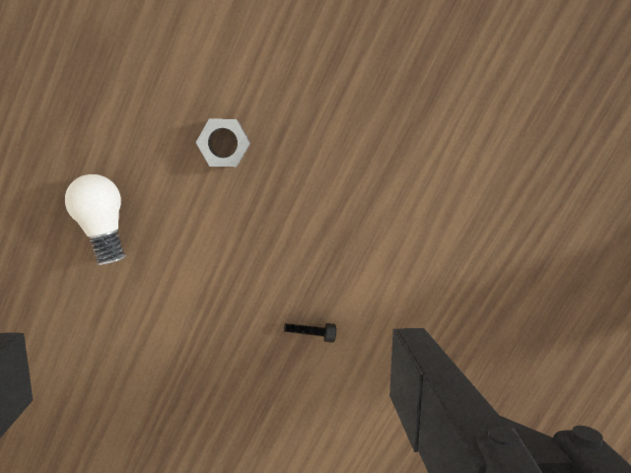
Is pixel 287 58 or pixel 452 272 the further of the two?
pixel 452 272

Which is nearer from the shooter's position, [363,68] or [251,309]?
[363,68]

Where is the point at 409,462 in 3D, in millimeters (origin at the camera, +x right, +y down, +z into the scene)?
(62, 150, 324)

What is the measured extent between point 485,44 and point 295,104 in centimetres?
11.0

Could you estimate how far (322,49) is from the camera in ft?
0.88

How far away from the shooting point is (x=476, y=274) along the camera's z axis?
301mm

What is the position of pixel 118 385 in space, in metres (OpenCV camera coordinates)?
(-0.126, 0.095, 0.297)

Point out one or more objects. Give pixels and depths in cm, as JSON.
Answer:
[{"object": "nut", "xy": [209, 150], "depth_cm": 26.0}, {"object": "bolt", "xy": [313, 330], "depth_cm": 29.2}, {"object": "bulb", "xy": [97, 215], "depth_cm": 24.9}]

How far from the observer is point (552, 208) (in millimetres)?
297

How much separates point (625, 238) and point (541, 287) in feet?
0.18

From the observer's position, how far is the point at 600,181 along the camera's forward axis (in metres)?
0.30

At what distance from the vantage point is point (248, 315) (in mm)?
295

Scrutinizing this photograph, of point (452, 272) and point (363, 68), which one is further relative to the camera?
point (452, 272)

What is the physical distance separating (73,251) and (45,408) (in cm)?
10.7

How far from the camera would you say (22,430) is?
298 millimetres

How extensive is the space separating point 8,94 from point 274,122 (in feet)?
0.50

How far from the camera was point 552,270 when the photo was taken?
0.999 ft

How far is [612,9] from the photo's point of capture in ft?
0.91
